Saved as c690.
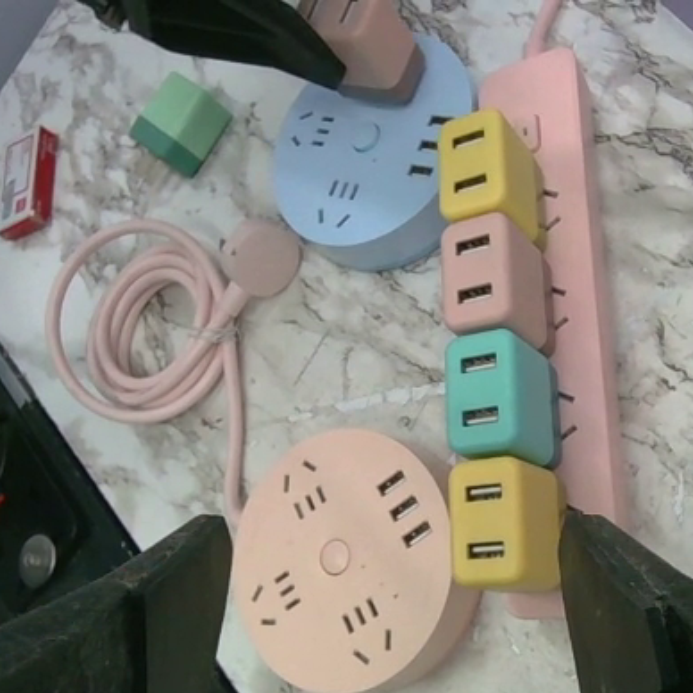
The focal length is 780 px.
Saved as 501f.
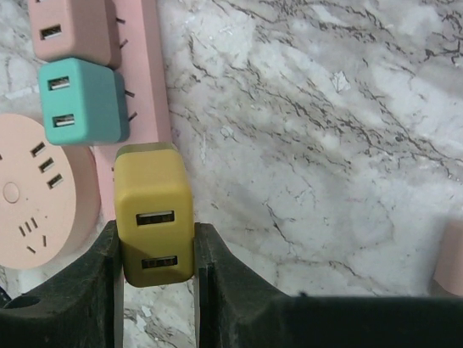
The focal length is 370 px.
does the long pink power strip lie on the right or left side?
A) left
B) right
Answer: A) left
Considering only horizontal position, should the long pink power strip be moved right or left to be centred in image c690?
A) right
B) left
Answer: B) left
